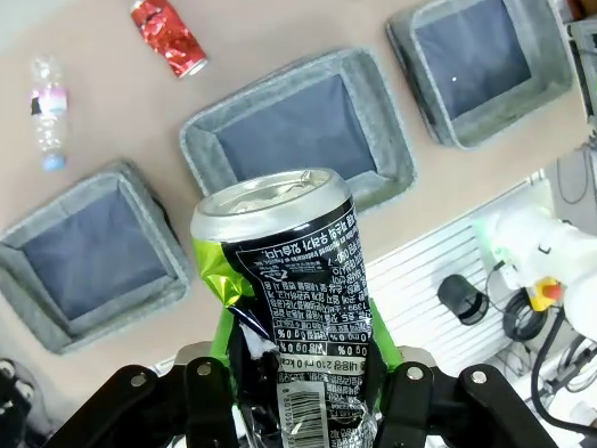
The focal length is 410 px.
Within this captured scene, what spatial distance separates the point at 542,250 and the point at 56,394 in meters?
2.02

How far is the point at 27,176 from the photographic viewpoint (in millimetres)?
555

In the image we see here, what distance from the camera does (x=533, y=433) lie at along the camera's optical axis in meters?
0.08

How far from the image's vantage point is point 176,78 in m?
0.56

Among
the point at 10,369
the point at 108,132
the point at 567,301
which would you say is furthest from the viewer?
the point at 10,369

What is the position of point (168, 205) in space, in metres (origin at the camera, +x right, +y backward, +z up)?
(-0.199, -0.612, 0.028)

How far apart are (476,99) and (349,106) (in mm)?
229

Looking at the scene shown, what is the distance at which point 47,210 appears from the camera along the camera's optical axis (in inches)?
22.04

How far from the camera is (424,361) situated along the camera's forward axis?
11.5 cm

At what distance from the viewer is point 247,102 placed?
1.898 ft

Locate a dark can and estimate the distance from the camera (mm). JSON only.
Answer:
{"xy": [287, 302], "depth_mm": 118}

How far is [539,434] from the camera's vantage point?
3.14 inches

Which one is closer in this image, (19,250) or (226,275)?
(226,275)

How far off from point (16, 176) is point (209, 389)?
24.91 inches

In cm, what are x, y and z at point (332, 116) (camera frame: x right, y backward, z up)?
(5.1, -60.7, 16.0)

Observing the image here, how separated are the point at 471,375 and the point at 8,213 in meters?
0.70

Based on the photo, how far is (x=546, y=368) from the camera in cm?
94.6

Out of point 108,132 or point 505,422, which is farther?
point 108,132
